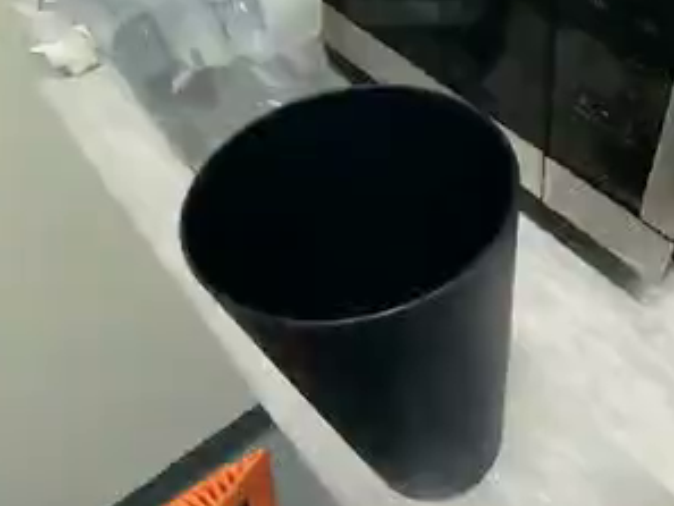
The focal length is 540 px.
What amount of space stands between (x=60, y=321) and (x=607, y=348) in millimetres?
778

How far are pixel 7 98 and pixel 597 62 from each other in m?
0.634

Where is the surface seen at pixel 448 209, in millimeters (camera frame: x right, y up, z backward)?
(40, 16, -194)

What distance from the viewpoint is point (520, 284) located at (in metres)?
0.299

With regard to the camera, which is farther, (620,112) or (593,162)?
(593,162)

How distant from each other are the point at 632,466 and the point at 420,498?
100mm

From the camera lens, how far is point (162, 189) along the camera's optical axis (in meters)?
0.413

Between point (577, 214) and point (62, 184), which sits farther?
point (62, 184)

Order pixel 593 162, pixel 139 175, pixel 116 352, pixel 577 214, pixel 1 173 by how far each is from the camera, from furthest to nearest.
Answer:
1. pixel 116 352
2. pixel 1 173
3. pixel 139 175
4. pixel 577 214
5. pixel 593 162

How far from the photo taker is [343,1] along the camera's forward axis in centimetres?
38.6

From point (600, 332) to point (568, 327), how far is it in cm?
1.7

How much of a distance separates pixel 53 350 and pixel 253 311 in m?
0.837

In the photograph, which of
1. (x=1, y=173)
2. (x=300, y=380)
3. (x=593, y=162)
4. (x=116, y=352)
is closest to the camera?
(x=300, y=380)

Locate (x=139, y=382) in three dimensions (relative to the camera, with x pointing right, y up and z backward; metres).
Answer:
(-0.317, -0.220, -0.977)

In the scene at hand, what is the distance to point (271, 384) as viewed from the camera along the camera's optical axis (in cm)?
30.3

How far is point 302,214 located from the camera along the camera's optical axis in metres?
0.196

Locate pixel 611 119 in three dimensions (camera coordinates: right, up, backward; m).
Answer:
(0.120, 0.061, -0.227)

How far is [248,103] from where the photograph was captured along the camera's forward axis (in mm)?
348

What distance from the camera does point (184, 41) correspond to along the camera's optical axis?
340 millimetres

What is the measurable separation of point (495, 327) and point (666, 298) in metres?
0.177

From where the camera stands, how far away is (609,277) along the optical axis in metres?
0.284

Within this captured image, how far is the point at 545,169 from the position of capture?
0.286 m

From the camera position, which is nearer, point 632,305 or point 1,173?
point 632,305
